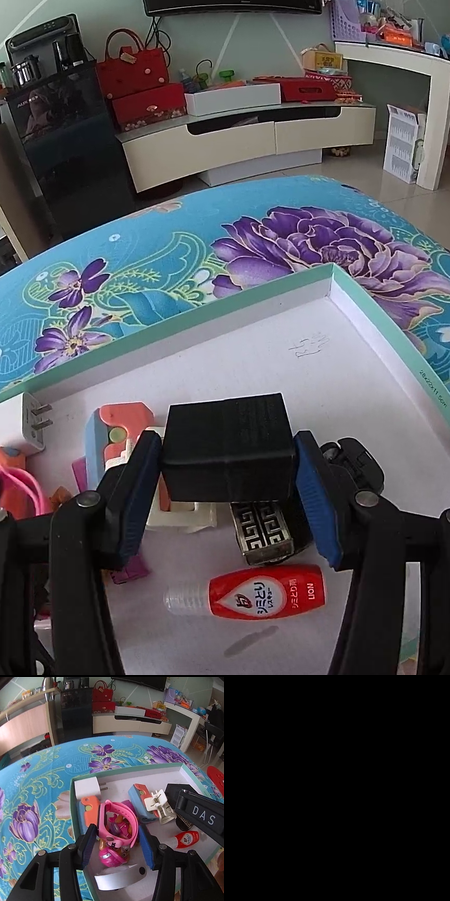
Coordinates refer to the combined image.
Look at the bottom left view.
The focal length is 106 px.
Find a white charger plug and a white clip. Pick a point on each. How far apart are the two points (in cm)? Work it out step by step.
White charger plug: at (88, 787), depth: about 17.2 cm
White clip: at (159, 804), depth: about 14.3 cm
Difference in the image plane: about 11.1 cm
Depth difference = 17.2 - 14.3 = 2.9 cm
Straight-line distance = sqrt(difference in the image plane^2 + depth difference^2) = sqrt(11.1^2 + 2.9^2) = 11.5 cm
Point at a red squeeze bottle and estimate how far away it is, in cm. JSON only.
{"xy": [186, 840], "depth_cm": 13.2}
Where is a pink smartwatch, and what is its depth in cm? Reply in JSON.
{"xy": [119, 820], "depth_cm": 13.8}
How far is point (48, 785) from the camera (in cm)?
19.7
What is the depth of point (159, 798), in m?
0.147
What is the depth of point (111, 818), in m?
0.138
